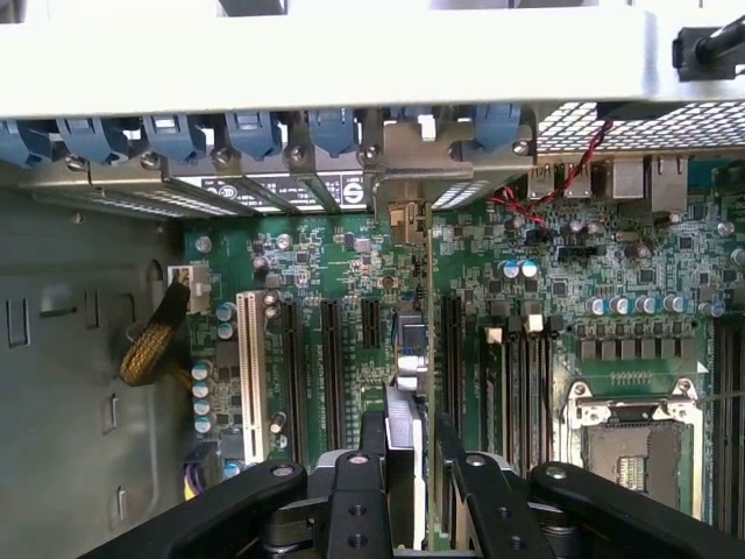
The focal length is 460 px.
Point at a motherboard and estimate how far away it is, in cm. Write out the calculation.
Position in the image: (575, 332)
Edge pixels: (191, 341), (737, 341)
Apparent span = 737 - 191 = 546 px
True span: about 28.4 cm
Distance from the camera = focal length * true span / apparent span = 460 * 28.4 / 546 = 23.9 cm
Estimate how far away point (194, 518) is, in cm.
8.2
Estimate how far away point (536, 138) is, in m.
0.125
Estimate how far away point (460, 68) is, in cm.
8.3
